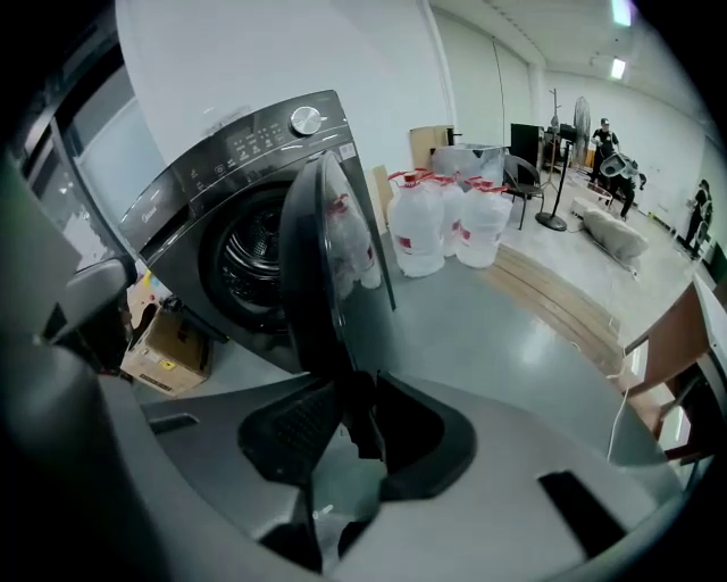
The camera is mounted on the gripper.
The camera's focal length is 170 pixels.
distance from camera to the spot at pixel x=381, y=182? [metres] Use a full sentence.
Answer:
The spot at pixel x=381, y=182 is at a depth of 1.273 metres.
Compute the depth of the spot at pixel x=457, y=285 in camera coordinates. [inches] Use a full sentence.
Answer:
Seen from the camera, the spot at pixel x=457, y=285 lies at a depth of 35.2 inches.
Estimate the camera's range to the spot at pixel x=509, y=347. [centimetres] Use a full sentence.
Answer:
From the viewpoint of this photo, the spot at pixel x=509, y=347 is 60.7 centimetres away.
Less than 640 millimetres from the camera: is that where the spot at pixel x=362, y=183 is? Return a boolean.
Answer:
true
